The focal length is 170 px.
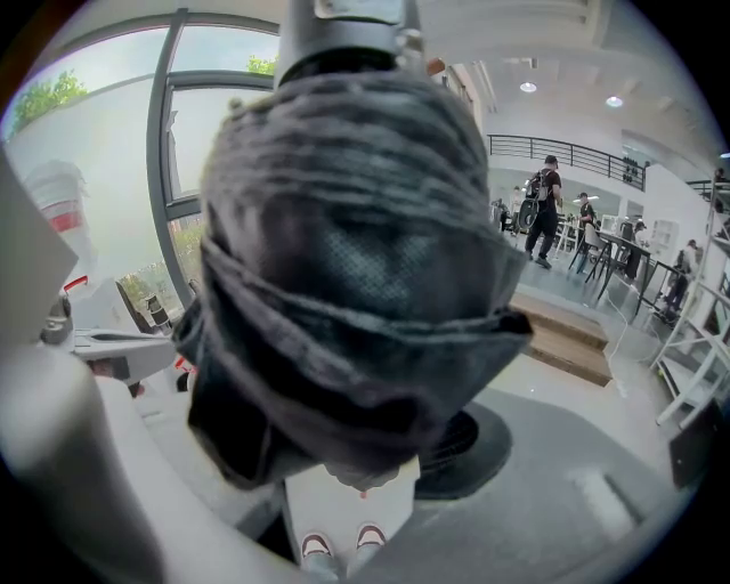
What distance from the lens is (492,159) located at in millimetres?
4106

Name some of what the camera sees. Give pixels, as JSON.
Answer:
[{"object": "umbrella", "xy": [353, 274]}]
